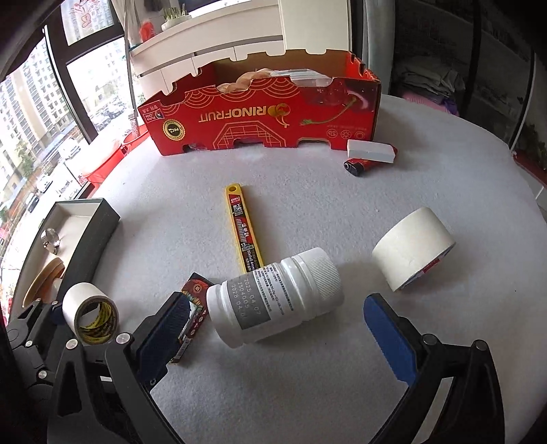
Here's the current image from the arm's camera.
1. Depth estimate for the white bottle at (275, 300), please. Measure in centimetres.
9.9
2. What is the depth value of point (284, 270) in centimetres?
10.8
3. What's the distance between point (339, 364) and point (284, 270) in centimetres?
7.0
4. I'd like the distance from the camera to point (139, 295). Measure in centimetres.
14.8
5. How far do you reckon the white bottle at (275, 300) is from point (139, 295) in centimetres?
12.8
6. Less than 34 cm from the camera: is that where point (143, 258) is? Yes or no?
Yes
